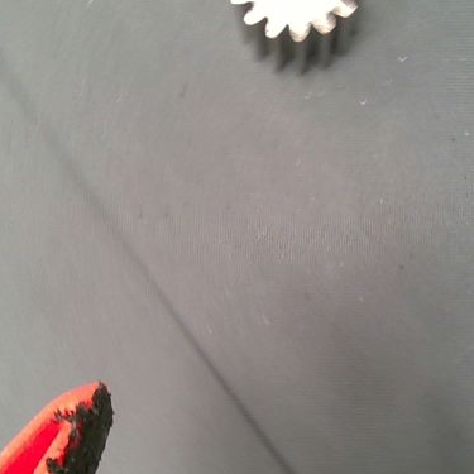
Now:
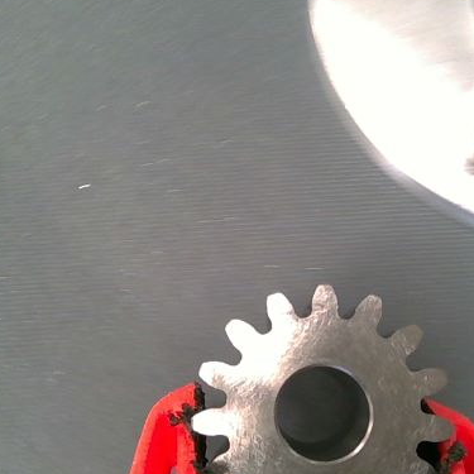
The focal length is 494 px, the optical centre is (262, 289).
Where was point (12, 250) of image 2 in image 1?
out of view
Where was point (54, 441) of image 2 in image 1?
[218, 60]
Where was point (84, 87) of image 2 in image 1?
out of view
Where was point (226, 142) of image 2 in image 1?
out of view
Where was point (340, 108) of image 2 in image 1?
out of view
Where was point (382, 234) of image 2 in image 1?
out of view
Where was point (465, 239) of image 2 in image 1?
out of view
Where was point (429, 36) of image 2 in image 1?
out of view
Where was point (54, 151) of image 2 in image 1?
out of view
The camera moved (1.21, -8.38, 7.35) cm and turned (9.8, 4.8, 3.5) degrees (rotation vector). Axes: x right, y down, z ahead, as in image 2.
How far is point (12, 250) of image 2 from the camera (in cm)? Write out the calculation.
Same point in image 1: out of view, so can't triangulate
Depth ≈ 11.9 cm
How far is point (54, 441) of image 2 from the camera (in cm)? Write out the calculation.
Same point in image 1: (218, 60)
Lens distortion: small
Corrected for the turn = (218, 60) rotated by (-9.8, -4.8, -3.5) degrees = (169, 158)
Parallax in y = 158 − 441 = -283 px
Pixels from centre = 158 − 289 = -131 px
Depth = (focal length × move down − pixels from centre × move ahead) / parallax = (494 × (-8.38) − (-131) × 7.35) / (-283) = (-4139.72 − (-962.85)) / (-283) = -3176.87 / (-283) = 11.2 cm
